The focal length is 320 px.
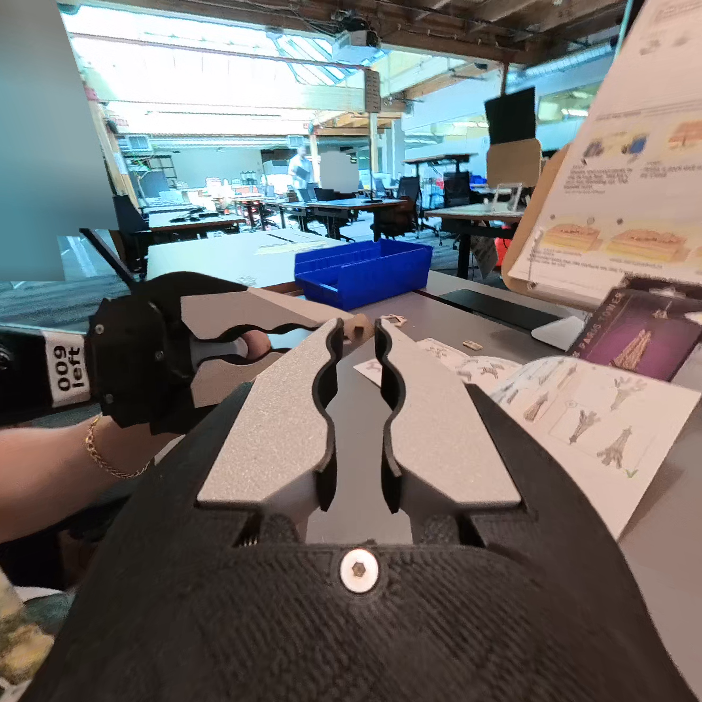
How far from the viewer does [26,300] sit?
142.43 inches

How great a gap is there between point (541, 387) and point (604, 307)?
130 millimetres

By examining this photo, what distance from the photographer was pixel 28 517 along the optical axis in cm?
27.2

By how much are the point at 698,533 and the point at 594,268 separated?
1.001 ft

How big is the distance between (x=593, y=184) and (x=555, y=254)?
10.0 cm

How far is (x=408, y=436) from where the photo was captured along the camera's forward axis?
0.08 m

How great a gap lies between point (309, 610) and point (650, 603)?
0.28 metres

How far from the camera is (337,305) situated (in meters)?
0.70

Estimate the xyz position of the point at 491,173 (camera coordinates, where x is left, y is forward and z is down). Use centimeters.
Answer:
(-86.1, 191.9, -108.2)

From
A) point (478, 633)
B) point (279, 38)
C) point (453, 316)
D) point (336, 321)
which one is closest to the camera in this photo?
point (478, 633)

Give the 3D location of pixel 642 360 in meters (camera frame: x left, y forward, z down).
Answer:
(-0.297, 0.316, 0.010)

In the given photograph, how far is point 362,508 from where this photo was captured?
27.9 centimetres

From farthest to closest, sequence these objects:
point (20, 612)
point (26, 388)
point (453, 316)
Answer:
1. point (453, 316)
2. point (20, 612)
3. point (26, 388)

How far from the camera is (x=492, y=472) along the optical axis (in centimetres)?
6.8

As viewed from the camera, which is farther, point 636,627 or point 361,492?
point 361,492

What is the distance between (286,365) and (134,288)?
0.14 m

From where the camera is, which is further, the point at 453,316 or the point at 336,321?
the point at 453,316

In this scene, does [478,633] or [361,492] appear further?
[361,492]

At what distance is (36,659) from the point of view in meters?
0.18

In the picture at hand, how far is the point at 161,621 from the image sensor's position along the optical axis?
0.04 metres

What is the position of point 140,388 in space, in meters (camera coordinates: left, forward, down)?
(0.117, 0.181, 0.021)

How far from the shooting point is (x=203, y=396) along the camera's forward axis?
177 mm

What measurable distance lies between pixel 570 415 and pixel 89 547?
903 millimetres
